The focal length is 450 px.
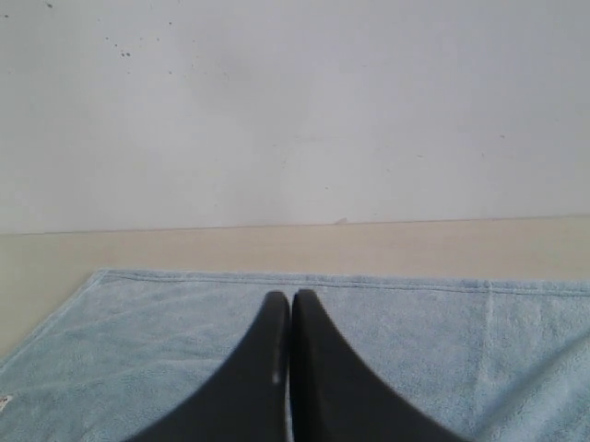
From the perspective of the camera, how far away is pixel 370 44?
0.58 metres

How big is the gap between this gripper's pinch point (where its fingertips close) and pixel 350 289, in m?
0.47

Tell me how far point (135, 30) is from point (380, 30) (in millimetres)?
355

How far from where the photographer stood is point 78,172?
33.31 inches

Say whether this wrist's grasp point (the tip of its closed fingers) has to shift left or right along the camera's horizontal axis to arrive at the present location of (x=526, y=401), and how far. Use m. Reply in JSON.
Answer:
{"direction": "right", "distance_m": 0.197}

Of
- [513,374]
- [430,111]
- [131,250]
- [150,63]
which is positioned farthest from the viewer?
[131,250]

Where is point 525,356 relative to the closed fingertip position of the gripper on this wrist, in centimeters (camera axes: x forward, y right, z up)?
(30.9, 21.7, -11.3)

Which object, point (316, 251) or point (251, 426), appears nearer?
point (251, 426)

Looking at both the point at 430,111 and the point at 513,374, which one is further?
the point at 430,111

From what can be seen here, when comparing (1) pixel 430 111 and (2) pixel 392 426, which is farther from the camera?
(1) pixel 430 111

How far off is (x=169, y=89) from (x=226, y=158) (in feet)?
0.44

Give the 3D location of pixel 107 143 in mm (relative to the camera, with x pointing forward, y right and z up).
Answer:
(789, -321, 102)

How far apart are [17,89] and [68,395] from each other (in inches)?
21.18

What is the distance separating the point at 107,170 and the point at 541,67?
27.40 inches

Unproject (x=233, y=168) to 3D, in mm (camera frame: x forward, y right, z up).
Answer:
(739, -98, 56)

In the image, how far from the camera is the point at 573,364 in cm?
40.7

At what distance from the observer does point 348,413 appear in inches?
2.58

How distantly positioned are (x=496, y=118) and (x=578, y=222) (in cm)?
17.5

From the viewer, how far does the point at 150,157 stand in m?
0.78

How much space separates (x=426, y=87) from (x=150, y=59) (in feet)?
1.32

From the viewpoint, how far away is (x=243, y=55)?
0.64 m

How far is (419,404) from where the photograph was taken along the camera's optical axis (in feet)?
1.34

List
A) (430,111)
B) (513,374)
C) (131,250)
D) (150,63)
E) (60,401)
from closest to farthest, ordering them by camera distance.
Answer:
(513,374) < (60,401) < (430,111) < (150,63) < (131,250)

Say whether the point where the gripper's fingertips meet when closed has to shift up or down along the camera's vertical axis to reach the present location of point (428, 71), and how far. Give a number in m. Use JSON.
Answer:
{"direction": "up", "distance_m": 0.196}

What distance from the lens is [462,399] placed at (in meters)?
0.41

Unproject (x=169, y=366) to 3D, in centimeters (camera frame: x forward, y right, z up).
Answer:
(52.7, -14.3, -18.9)

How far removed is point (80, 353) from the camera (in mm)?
584
